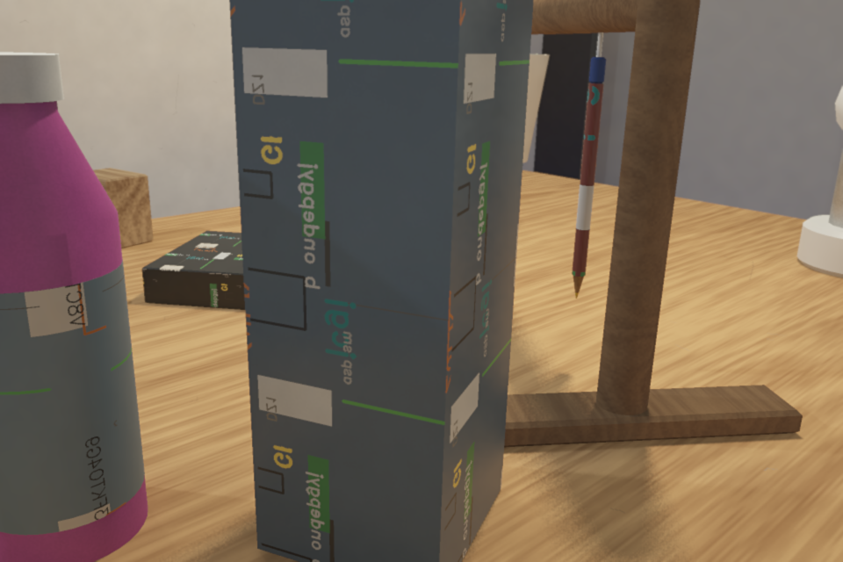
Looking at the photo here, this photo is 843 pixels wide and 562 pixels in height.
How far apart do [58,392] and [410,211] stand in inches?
4.81

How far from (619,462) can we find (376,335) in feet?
0.502

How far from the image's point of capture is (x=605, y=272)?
57.7 centimetres

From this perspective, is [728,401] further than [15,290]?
Yes

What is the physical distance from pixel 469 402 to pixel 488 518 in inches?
2.59

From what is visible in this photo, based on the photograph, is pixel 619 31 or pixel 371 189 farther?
pixel 619 31

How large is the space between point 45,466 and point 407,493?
0.112 metres

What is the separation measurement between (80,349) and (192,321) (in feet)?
0.764

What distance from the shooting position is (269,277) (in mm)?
220

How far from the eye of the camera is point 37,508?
0.233m

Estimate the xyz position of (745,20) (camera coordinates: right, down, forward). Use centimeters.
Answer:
(113.5, -91.1, 259.8)

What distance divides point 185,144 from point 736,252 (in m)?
0.635

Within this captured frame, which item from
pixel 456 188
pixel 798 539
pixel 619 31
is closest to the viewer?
pixel 456 188

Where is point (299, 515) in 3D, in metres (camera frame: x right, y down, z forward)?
(-0.040, 0.076, 0.242)

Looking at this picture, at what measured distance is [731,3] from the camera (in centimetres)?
262.6

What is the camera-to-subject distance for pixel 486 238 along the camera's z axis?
224 millimetres

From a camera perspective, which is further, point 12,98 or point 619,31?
point 619,31

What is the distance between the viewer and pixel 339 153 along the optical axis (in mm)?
200

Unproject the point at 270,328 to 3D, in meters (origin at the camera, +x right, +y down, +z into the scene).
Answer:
(-0.046, 0.015, 0.225)

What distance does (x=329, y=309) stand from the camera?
0.215 m

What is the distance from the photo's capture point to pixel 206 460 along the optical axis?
30.7cm

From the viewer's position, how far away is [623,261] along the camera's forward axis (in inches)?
12.23

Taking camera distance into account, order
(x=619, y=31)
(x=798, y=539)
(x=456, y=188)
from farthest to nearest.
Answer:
(x=619, y=31) → (x=798, y=539) → (x=456, y=188)
